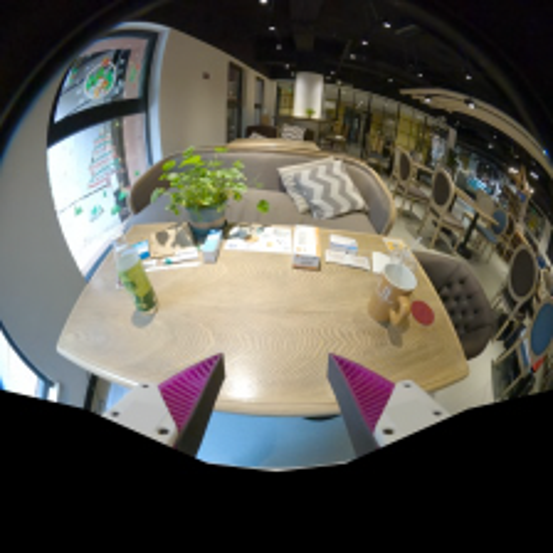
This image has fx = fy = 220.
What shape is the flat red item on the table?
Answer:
The flat red item is round.
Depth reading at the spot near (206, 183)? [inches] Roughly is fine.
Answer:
22 inches
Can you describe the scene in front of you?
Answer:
I'm facing a wooden table in what looks like a café, with a leafy plant, papers, a mug and a tall container with green in it on top. Behind the table is a grey sofa with a zigzag-patterned cushion, and there are windows on the left. More chairs and tables fill the right side of the room under a dark ceiling with small lights.
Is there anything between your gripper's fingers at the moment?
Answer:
No, my gripper is open and isn't holding anything.
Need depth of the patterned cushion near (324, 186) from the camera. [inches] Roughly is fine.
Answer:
51 inches
